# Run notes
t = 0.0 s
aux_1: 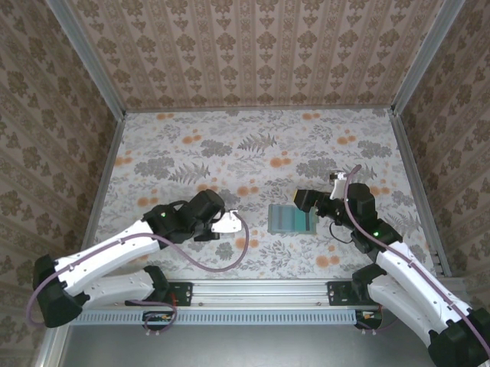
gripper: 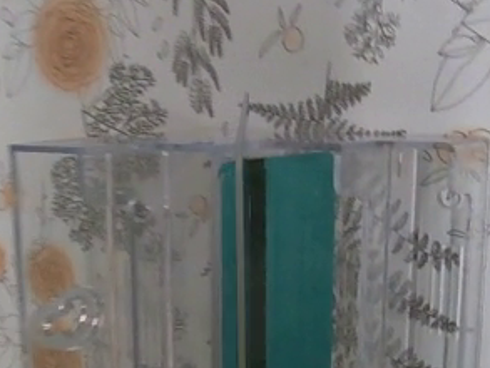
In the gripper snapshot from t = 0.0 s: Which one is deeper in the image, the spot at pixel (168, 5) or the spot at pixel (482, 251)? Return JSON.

{"estimate": "spot at pixel (168, 5)"}

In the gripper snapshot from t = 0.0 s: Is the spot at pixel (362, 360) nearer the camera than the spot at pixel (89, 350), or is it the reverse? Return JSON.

{"estimate": "spot at pixel (362, 360)"}

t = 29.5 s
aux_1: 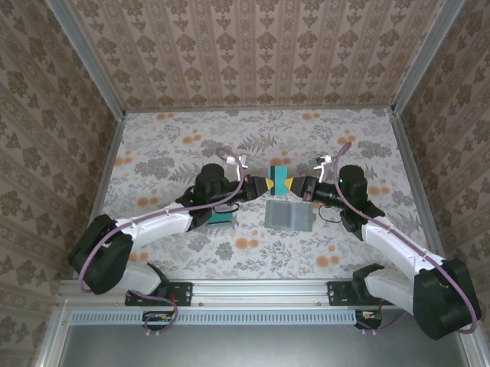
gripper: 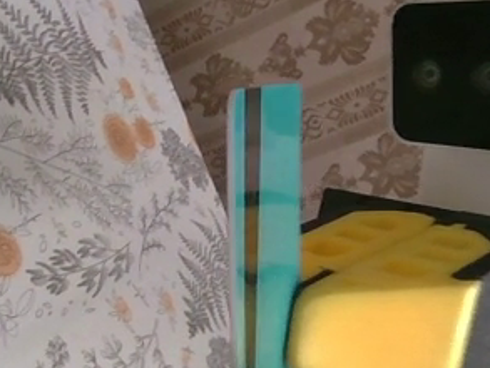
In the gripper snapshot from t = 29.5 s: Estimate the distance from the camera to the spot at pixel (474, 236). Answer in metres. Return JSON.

{"estimate_m": 0.159}

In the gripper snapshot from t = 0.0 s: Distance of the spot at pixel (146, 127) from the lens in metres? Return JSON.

{"estimate_m": 0.264}

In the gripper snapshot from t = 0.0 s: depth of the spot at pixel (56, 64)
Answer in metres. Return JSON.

{"estimate_m": 0.284}

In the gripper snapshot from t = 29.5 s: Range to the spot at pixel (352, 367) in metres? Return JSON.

{"estimate_m": 0.124}

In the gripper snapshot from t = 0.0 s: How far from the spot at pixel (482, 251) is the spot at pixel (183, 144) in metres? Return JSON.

{"estimate_m": 0.117}

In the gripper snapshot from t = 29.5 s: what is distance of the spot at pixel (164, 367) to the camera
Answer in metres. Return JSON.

{"estimate_m": 0.449}

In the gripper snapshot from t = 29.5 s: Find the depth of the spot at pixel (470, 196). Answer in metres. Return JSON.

{"estimate_m": 0.196}

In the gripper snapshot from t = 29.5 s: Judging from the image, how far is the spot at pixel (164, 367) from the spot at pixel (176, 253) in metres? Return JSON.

{"estimate_m": 0.102}

